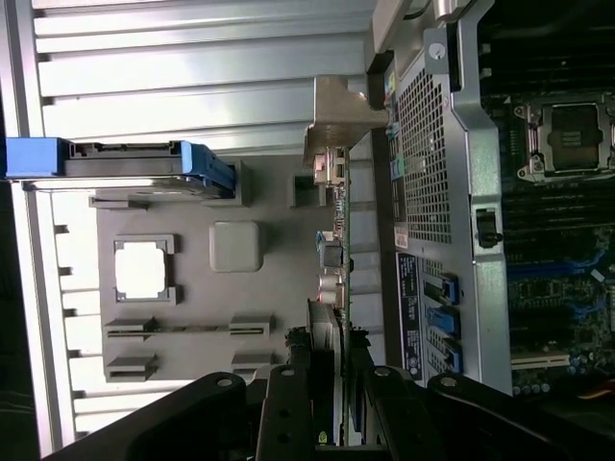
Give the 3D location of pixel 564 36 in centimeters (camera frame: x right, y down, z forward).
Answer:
(22.8, -17.5, 33.1)

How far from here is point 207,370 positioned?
0.355 meters

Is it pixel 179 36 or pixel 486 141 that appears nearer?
pixel 486 141

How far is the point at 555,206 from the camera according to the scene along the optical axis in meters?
0.339

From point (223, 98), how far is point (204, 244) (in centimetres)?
13.8

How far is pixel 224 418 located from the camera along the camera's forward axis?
9.6 cm

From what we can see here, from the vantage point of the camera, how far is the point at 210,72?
352 millimetres

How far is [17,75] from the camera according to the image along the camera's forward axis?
0.349 meters

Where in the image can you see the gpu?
(337,240)

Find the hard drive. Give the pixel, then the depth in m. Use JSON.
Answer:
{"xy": [125, 159], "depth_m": 0.199}

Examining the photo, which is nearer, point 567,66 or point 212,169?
point 212,169

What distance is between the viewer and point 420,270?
341mm

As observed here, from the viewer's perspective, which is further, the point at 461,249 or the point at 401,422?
the point at 461,249

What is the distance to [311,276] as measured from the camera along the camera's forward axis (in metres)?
0.355

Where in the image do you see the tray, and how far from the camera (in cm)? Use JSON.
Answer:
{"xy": [208, 287], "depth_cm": 35.3}

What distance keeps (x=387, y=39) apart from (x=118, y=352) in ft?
1.165

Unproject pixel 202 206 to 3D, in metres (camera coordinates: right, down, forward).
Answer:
(-0.096, -0.027, 0.350)

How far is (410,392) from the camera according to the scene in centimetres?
9.6

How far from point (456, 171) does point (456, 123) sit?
0.082 ft

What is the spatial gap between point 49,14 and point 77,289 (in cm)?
25.9

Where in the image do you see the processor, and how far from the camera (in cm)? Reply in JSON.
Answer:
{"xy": [145, 269], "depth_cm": 33.5}
